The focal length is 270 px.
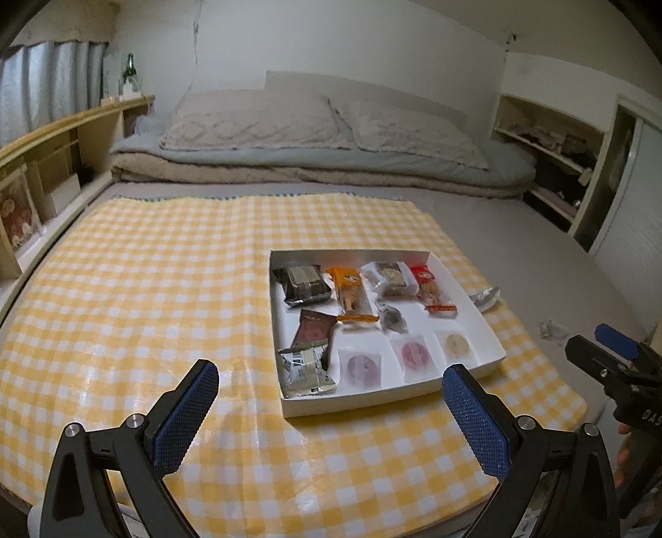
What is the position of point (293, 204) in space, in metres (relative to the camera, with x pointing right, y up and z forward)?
(-0.108, 0.185, 0.760)

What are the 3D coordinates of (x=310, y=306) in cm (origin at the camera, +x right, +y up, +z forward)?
(-3.5, -6.4, 46.6)

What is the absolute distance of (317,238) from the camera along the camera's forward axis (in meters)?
0.65

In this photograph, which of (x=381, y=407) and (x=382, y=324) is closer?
(x=381, y=407)

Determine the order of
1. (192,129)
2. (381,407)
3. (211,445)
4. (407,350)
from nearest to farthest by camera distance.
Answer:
(211,445) < (381,407) < (407,350) < (192,129)

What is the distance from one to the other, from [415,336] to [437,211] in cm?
62.2

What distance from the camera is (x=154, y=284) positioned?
1.465 feet

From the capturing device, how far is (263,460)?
0.26 metres

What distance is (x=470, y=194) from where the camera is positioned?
1147 mm

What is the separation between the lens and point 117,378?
0.28 meters

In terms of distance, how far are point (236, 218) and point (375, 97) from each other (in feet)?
3.99

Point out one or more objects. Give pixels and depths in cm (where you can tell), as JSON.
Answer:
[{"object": "dark pack", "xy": [303, 283], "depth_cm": 47.6}, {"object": "orange pack", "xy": [351, 294], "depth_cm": 47.3}, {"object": "alcove shelf", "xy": [550, 157]}, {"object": "yellow checked cloth", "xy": [155, 310], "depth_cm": 40.1}, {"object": "brown bar", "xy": [312, 333], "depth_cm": 42.3}, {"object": "silver pack", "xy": [305, 369], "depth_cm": 37.0}]

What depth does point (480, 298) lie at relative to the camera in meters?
0.52

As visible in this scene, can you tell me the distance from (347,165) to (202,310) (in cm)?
77.0

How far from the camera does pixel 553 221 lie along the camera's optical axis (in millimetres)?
1180

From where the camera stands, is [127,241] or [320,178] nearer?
[127,241]

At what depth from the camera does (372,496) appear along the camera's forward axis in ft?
0.77

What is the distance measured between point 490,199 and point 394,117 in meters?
0.61
